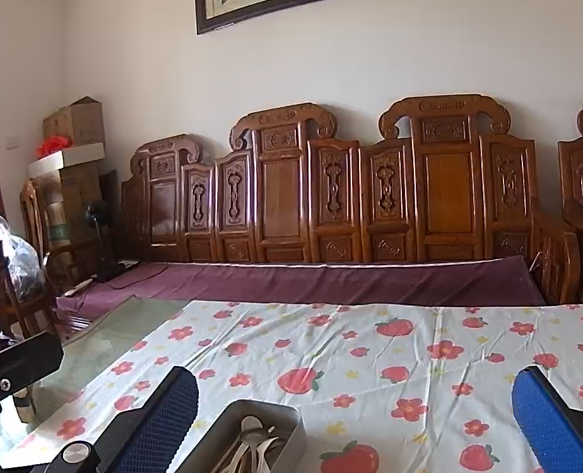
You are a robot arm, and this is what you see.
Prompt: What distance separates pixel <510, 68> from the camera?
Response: 1.25 meters

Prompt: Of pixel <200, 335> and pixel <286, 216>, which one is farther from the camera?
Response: pixel <286, 216>

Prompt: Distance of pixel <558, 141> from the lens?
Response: 1.23 meters

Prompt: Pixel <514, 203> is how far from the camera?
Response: 1.28 meters

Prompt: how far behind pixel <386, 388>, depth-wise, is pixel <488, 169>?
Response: 0.72 meters

